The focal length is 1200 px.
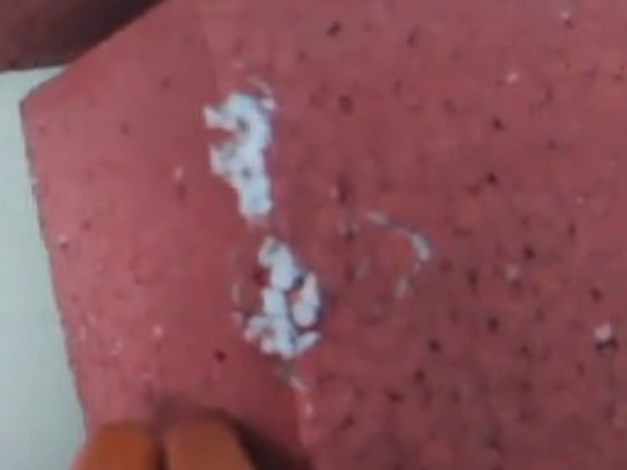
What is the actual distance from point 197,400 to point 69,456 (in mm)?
37

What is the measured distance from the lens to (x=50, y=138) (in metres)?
0.150

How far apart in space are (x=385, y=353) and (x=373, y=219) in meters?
0.013

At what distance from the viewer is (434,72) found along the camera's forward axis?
0.129 meters

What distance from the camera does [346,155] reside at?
0.121 metres

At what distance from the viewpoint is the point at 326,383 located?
0.114m

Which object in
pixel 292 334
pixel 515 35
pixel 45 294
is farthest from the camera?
pixel 45 294

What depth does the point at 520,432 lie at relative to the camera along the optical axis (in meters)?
0.126

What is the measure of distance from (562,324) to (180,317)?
0.132ft

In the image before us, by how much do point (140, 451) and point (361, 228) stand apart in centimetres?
3.1

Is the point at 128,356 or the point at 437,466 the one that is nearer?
the point at 437,466

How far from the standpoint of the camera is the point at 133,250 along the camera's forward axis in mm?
135

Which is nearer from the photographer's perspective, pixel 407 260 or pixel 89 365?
pixel 407 260

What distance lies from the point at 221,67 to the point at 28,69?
0.179 feet

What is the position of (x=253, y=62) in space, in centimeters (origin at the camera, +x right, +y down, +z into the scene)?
(-0.6, -1.7, 11.7)

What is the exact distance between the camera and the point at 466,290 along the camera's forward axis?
0.126 meters

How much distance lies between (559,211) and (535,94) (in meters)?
0.013

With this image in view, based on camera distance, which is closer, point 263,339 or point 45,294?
point 263,339

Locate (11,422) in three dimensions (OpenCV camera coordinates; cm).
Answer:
(-3.9, 2.4, 15.3)

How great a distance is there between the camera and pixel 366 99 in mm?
123

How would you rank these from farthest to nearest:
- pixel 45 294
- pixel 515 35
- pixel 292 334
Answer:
pixel 45 294 → pixel 515 35 → pixel 292 334

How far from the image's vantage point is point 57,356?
157mm

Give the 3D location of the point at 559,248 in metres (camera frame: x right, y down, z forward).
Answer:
(0.026, 0.001, 0.135)
